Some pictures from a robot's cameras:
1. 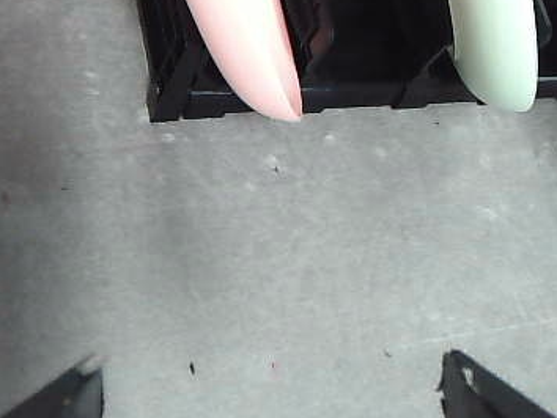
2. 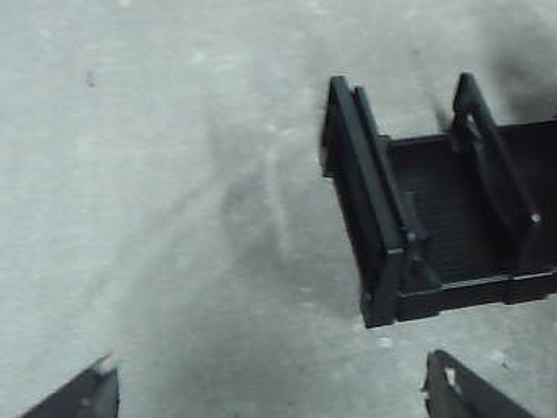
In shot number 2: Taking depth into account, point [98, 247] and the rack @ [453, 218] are 215 mm apart.
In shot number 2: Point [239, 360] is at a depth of 386 mm.
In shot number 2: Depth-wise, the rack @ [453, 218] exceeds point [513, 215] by 59 mm.
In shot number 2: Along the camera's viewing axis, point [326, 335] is 395 mm out.
